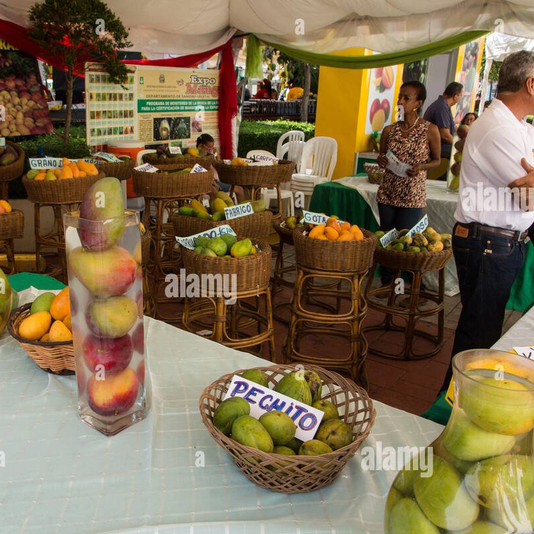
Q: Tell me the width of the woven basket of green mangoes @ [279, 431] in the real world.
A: About 0.29 metres, judging by the image.
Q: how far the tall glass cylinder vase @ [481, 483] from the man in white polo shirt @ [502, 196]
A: My estimate is 2.02 metres.
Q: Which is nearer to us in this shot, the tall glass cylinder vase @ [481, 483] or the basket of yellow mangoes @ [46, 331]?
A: Going with the tall glass cylinder vase.
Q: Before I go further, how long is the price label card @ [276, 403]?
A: About 0.18 metres.
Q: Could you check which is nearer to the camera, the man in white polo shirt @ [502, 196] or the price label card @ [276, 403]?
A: Looks like the price label card.
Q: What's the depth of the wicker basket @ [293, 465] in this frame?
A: The depth is 1.11 metres.
